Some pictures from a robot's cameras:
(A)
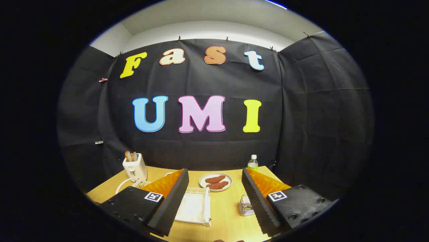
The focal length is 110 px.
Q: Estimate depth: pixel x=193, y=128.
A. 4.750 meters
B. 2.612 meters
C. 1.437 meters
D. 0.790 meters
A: D
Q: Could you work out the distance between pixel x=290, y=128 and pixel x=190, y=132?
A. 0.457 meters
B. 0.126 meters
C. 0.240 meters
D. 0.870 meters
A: D
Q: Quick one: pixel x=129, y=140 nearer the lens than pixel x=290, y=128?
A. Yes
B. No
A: A
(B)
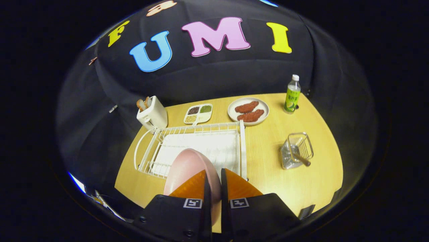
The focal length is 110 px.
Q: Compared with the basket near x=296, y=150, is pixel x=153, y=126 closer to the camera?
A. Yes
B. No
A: B
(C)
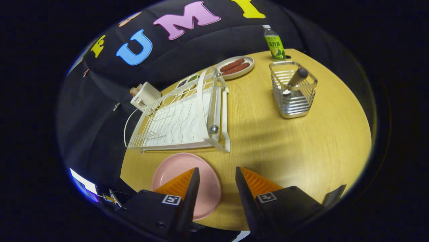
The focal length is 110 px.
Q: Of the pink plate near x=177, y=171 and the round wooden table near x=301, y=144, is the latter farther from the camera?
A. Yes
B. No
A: B
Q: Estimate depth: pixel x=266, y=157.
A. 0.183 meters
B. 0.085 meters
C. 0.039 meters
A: A
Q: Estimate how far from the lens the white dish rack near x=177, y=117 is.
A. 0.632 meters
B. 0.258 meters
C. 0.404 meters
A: C
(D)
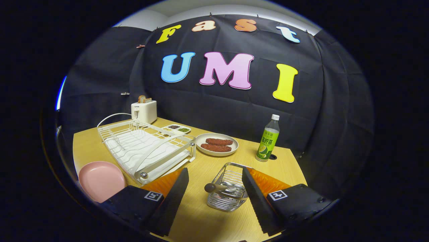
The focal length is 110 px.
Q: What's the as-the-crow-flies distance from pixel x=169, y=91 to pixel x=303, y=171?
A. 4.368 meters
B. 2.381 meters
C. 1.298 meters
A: C
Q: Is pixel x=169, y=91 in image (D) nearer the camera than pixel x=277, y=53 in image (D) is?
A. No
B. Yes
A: A
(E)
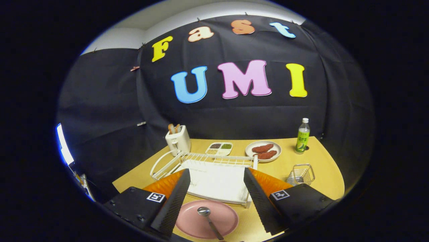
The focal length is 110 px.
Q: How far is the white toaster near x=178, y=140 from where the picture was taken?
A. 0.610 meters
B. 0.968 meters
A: A
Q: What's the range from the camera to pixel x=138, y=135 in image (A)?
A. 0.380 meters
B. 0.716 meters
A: B
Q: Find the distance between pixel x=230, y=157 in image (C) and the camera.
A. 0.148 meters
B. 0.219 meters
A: B
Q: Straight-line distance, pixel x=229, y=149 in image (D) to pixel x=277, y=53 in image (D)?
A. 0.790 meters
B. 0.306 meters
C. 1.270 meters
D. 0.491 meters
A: A
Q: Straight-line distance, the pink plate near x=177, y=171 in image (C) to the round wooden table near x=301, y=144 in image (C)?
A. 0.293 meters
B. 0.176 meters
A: A
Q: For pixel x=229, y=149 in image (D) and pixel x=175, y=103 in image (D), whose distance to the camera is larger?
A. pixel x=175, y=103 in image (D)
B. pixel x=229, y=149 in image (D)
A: A
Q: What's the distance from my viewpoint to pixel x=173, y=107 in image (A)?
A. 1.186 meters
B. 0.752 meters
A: B
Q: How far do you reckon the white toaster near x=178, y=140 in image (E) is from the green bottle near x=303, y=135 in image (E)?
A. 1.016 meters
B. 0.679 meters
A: B
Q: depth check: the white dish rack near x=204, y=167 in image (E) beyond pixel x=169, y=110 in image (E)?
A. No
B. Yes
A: A
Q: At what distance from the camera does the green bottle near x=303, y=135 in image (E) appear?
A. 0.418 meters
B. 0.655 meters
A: A
